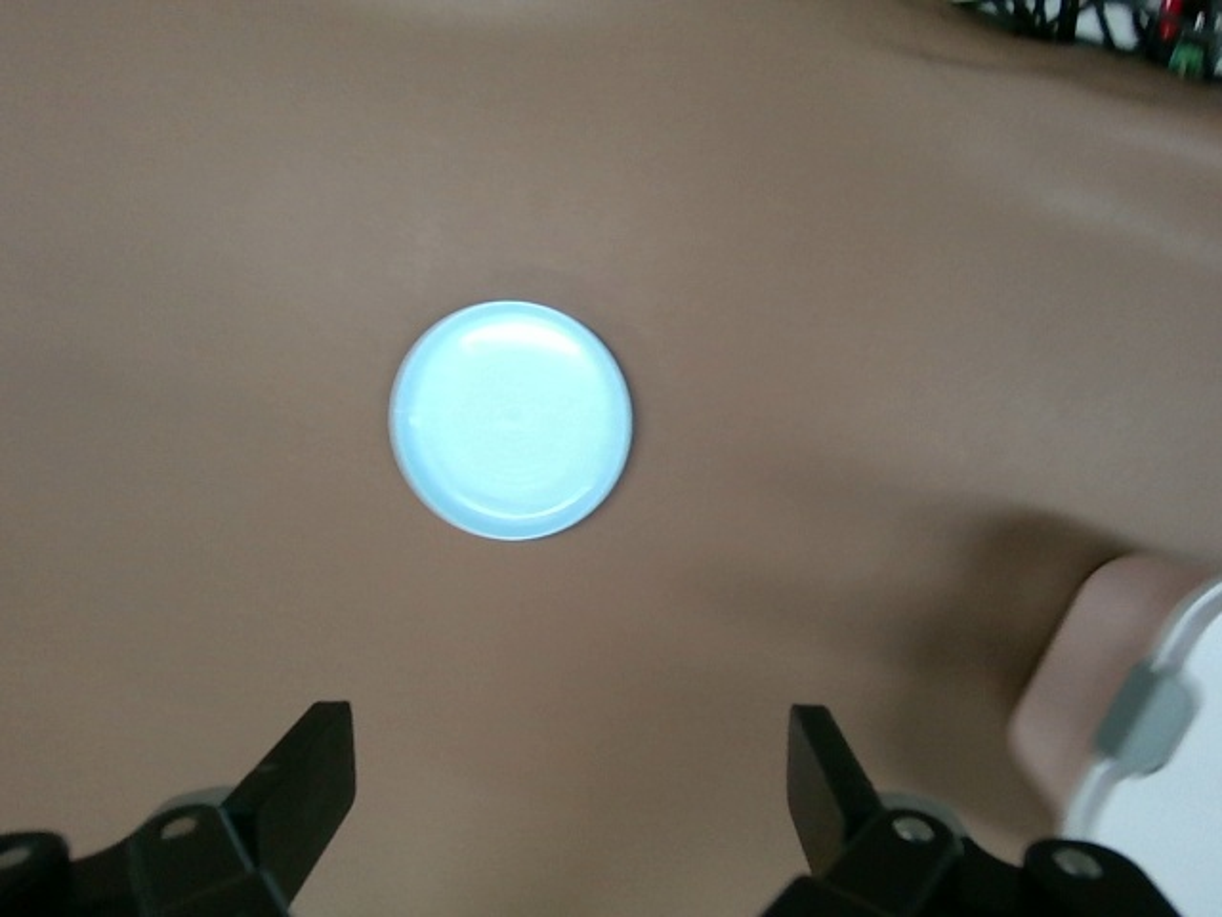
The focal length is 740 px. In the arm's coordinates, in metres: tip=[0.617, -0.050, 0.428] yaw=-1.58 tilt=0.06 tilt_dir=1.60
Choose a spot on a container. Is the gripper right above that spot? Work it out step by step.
Container: at (1146, 726)
Where the gripper would land: (636, 495)
Error right in the picture ≈ 0.302 m
Error up in the picture ≈ -0.119 m
Picture right, in the arm's axes = (cos(yaw), sin(yaw)) = (cos(-1.58), sin(-1.58)) = (-0.009, -1.000)
Picture up, in the arm's axes = (-sin(yaw), cos(yaw)) = (1.000, -0.009)
Move = error right * picture right + error up * picture up = 0.302 * (-0.009, -1.000) + (-0.119) * (1.000, -0.009) = (-0.122, -0.301) m
New position = tip + move = (0.617, -0.050) + (-0.122, -0.301) = (0.495, -0.351) m
Distance to move = sqrt((-0.122)^2 + (-0.301)^2) = 0.325 m
Lined up (within 0.02 m)? 0.325 >= 0.02, so no
